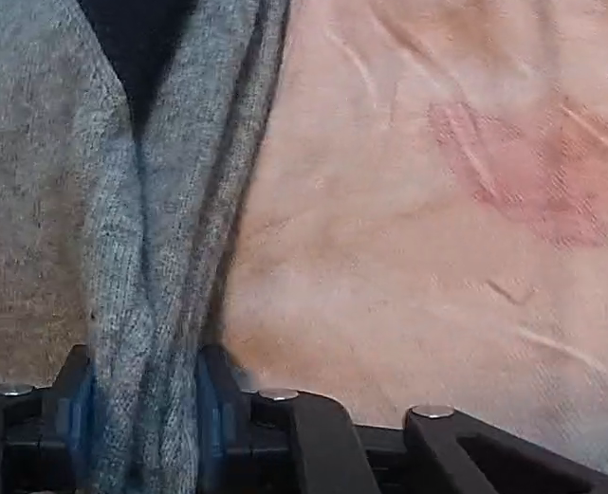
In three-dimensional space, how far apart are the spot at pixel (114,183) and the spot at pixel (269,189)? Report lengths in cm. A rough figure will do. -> Around 4 centimetres
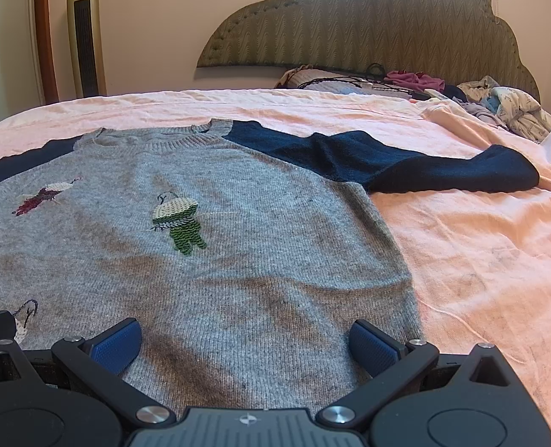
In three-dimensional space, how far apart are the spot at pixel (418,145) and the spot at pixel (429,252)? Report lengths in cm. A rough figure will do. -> Around 25 centimetres
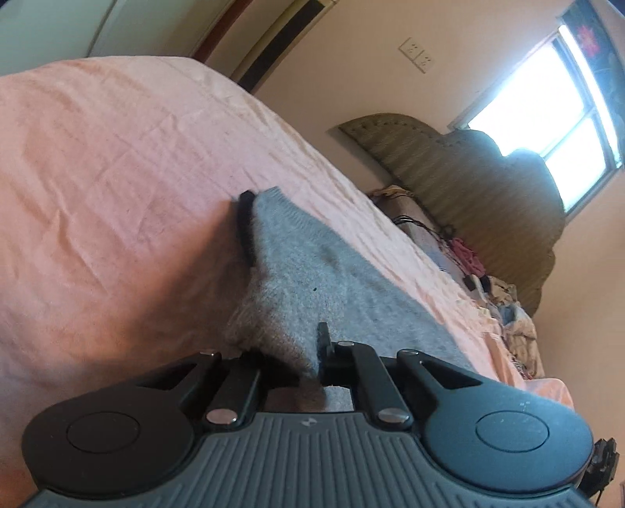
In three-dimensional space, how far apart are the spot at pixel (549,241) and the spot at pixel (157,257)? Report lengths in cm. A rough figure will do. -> Around 214 centimetres
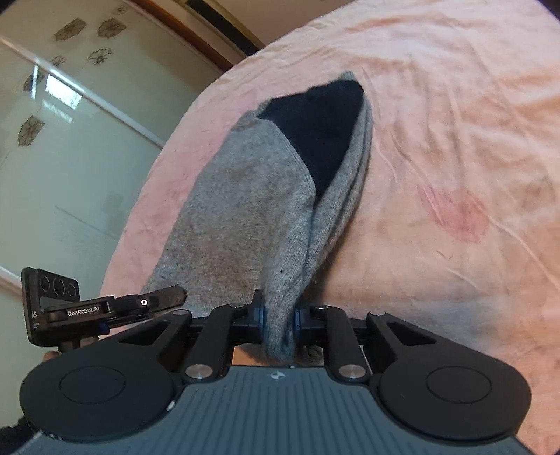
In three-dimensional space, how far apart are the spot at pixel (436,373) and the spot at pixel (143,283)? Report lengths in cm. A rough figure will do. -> Around 42 centimetres
